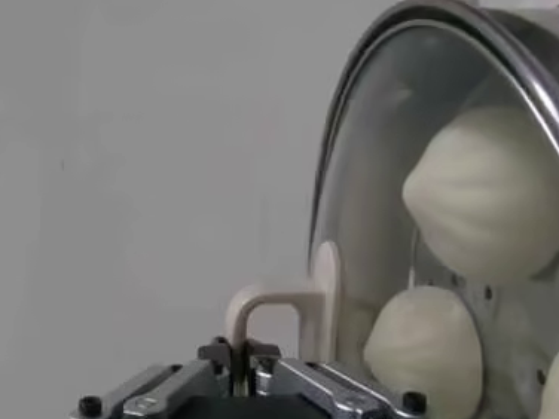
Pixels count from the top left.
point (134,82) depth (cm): 51.7
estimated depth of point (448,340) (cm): 26.5
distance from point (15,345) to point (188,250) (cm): 21.6
